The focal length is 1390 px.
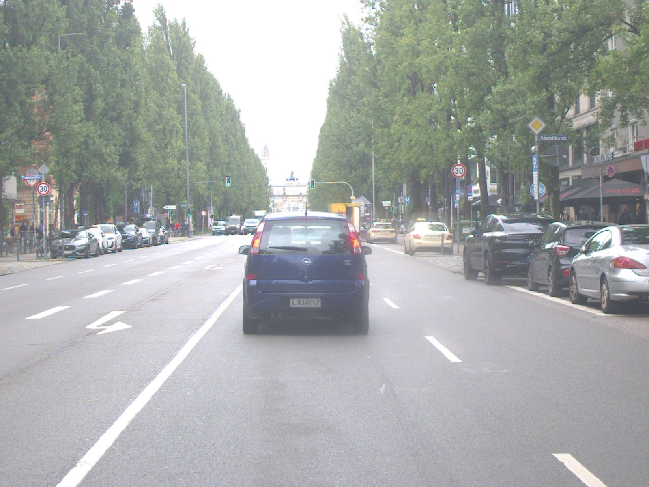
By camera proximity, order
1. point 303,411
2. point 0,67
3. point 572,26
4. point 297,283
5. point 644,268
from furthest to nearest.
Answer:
point 0,67 > point 572,26 > point 644,268 > point 297,283 > point 303,411

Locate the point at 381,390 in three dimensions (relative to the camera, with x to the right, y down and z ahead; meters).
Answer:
(0.51, 1.31, 12.45)

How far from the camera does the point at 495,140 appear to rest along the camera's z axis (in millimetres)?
62790

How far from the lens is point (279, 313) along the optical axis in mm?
17495

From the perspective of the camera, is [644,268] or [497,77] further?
[497,77]

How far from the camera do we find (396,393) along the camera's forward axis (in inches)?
487

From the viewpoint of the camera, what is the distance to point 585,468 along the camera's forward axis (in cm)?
857

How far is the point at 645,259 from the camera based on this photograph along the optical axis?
848 inches

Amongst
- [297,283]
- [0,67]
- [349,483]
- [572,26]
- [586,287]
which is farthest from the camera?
[0,67]

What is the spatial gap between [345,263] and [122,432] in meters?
7.84

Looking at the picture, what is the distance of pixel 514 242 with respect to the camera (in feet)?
104

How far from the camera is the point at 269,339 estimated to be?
57.6 feet

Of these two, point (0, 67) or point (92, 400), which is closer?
point (92, 400)

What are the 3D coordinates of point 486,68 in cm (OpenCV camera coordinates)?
(676, -723, 5794)

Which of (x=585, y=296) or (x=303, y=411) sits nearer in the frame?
(x=303, y=411)

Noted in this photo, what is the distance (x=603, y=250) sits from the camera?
24218 millimetres

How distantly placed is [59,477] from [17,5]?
67.6 meters

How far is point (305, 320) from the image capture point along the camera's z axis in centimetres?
1821

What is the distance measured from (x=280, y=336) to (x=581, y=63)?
21.4 m

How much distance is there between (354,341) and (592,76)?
2059 cm

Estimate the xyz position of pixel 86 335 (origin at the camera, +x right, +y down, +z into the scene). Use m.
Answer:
(-3.11, 1.20, 18.16)

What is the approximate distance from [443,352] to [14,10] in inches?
2424

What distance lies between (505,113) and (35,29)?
92.4ft
